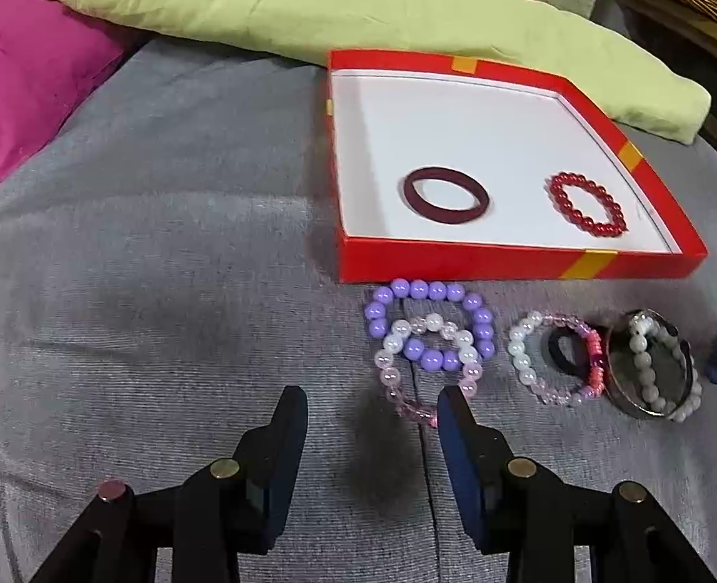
Q: Does the green cushion at <344, 5> sit beyond the 100 mm mark from the camera?
A: Yes
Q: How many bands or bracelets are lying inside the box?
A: Two
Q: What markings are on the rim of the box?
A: The red rim has yellow stripes across it in several places.
Q: Roughly how much farther back than the point at <171, 367> is the point at <656, 214>? Answer in mm. Answer in a sentence.
A: From the viewpoint, the point at <656, 214> is farther than the point at <171, 367> by approximately 92 mm.
Q: Measure how far the point at <534, 316> and the red box at <513, 264> are from each other. Answer in mm. Answer in a sentence.
A: From the point at <534, 316> to the red box at <513, 264> it is 28 mm.
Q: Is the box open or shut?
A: Open
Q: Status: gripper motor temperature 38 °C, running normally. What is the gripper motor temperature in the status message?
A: The gripper motor temperature is 38 °C.
